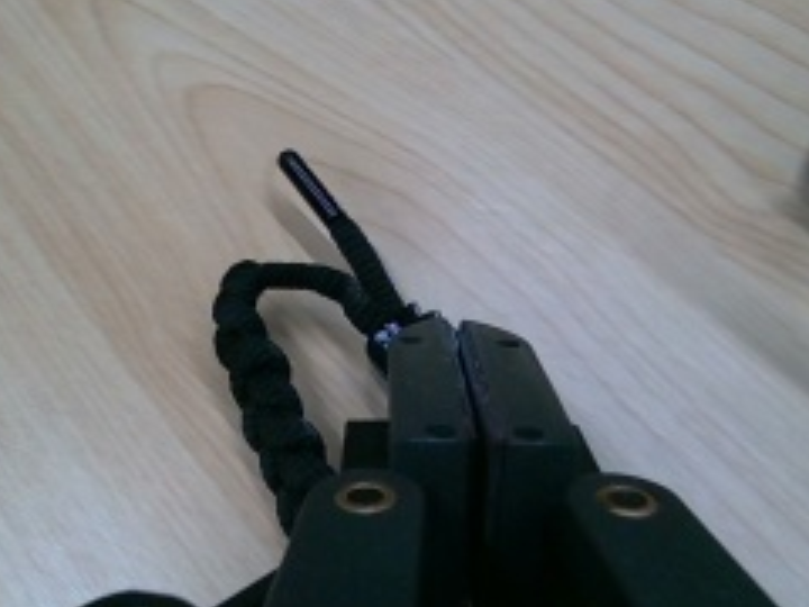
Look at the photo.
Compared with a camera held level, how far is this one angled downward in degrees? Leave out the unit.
58
